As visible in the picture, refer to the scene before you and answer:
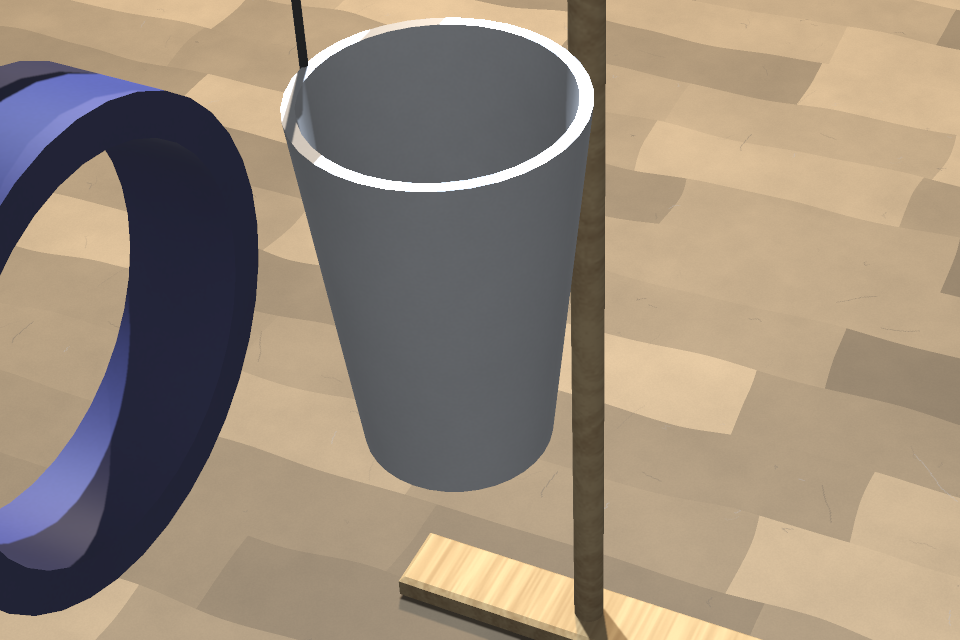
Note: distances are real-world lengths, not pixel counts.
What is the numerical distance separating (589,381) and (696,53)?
0.48 meters

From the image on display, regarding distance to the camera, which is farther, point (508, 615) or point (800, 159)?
point (800, 159)

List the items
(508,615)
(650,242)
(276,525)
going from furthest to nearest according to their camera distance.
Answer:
(650,242) → (276,525) → (508,615)

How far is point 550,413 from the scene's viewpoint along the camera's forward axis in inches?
16.74

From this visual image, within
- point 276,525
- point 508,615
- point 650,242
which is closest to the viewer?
point 508,615

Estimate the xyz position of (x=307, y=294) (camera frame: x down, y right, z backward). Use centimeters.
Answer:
(-1.3, -8.8, -91.3)

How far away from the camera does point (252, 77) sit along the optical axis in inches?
42.20

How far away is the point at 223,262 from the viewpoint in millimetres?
335

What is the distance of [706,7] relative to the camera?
111.1 cm

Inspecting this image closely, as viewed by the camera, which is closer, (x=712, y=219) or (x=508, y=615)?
(x=508, y=615)

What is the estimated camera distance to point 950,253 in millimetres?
916

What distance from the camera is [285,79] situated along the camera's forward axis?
1.07 meters

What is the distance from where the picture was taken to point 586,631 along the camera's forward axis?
72.3 centimetres

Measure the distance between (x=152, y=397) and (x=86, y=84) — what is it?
0.07 meters

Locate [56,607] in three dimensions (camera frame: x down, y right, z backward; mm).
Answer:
(50, -73, -309)

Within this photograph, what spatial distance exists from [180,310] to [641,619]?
1.381 feet

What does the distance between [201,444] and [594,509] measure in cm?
36.0

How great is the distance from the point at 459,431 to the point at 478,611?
34.5 cm

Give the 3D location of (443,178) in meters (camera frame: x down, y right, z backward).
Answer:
(-0.034, -0.009, -0.424)

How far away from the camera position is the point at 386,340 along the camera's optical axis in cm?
39.0

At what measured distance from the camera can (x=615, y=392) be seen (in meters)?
0.85

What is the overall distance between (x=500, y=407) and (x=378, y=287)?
0.151 ft

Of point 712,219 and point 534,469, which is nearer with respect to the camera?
point 534,469
